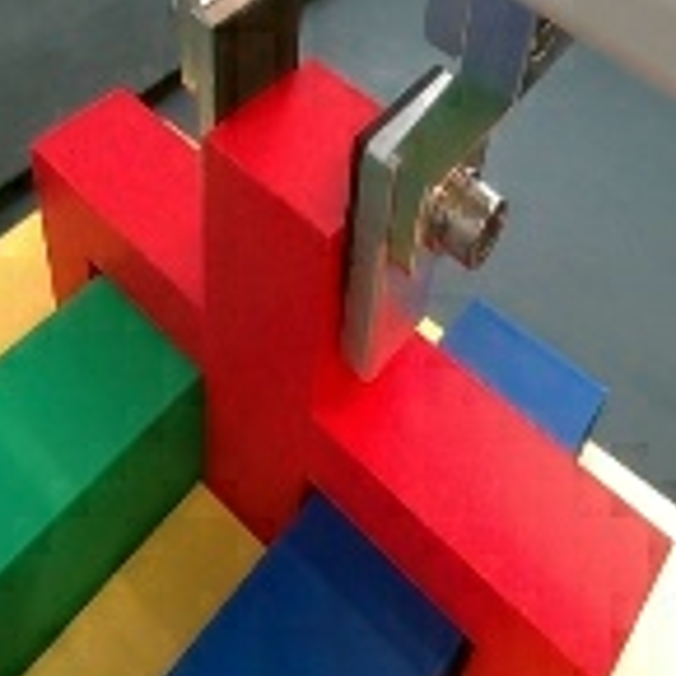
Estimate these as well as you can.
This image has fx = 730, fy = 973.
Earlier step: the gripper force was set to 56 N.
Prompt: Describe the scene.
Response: Metal gripper jaws are positioned on either side of the upright part of a red block. Green, blue and yellow pieces sit around it, with a grey-blue surface in the background.

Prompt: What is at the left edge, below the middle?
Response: It is the end of a green block.

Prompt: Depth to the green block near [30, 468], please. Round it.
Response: 0.15m

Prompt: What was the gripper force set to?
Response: The gripper force was set to 56 N.

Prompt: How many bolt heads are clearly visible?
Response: One bolt head is clearly visible.

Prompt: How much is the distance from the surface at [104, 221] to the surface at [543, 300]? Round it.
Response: 0.21m

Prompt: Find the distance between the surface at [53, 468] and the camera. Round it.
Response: 0.15m

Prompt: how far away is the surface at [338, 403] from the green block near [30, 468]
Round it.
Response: 0.07m

